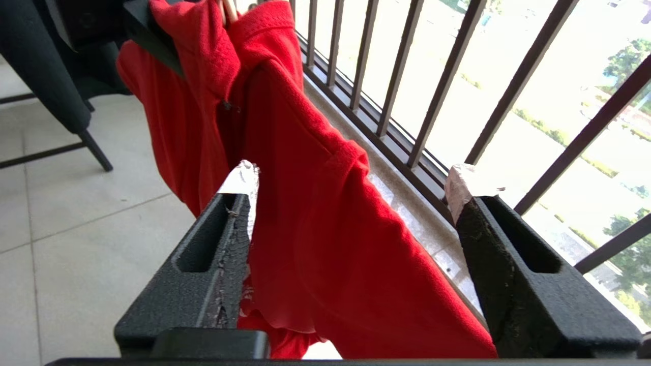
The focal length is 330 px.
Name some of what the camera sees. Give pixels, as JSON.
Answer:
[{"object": "sleeve", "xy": [346, 244]}]

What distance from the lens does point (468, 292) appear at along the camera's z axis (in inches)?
28.51

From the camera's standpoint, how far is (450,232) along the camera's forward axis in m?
0.815

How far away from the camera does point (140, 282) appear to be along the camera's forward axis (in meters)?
0.993
